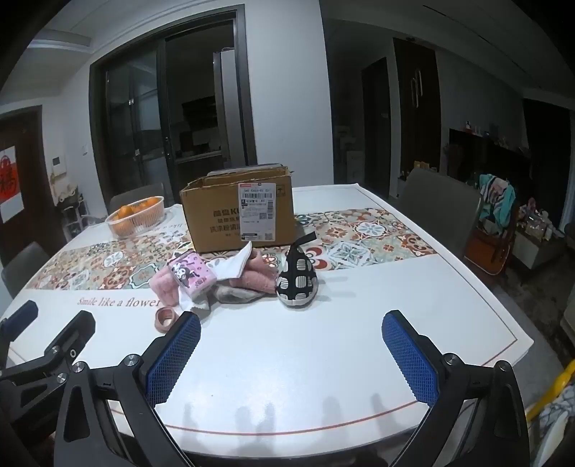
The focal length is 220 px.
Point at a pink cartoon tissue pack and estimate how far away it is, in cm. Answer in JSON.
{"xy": [188, 268], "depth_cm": 31.3}
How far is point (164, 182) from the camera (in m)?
1.659
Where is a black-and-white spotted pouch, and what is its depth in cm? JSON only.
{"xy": [296, 284], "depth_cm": 30.4}
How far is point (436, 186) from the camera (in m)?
0.532
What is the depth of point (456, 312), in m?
0.262
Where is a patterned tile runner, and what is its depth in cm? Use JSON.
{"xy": [354, 237], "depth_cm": 48.6}
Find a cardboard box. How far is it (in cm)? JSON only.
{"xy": [230, 205], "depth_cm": 42.1}
